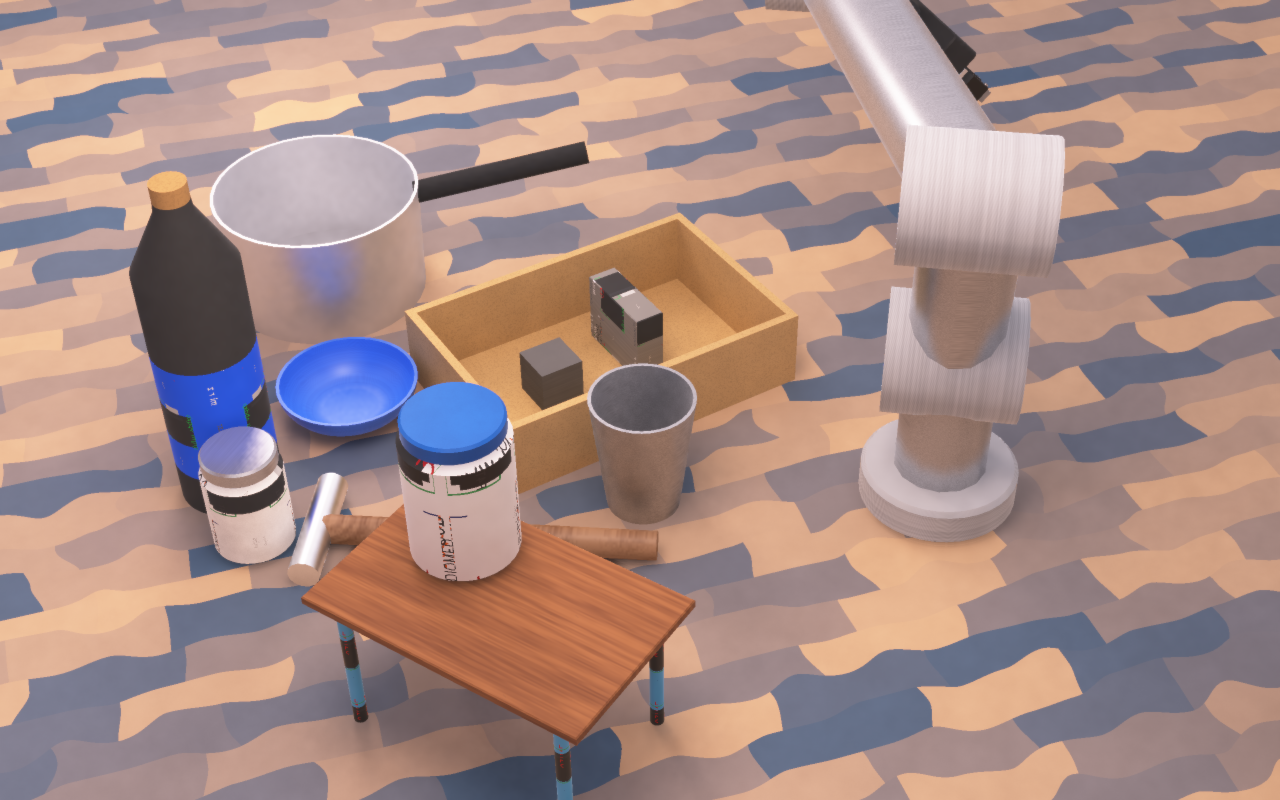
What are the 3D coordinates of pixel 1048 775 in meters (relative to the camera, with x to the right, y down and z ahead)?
(0.299, 0.275, 1.274)

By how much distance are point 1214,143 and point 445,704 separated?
1.12m

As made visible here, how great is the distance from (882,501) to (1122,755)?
292 millimetres

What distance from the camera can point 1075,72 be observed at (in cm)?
206.8

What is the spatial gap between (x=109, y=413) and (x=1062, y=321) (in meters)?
0.91

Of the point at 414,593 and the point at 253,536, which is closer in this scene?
the point at 414,593

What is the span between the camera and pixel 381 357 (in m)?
1.63

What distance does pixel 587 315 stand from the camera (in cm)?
170.6

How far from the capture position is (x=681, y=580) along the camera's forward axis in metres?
1.43

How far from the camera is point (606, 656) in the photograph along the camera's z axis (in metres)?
1.19

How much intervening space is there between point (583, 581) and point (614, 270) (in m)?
0.47

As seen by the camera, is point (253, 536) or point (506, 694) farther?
point (253, 536)

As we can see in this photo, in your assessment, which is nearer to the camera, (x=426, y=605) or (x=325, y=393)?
(x=426, y=605)

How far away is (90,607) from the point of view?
141.7 centimetres

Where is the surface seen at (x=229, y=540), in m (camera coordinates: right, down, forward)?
(-0.338, 0.116, 1.430)

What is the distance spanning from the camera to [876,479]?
1.47 m

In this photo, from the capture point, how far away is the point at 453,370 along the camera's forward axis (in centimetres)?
153.3
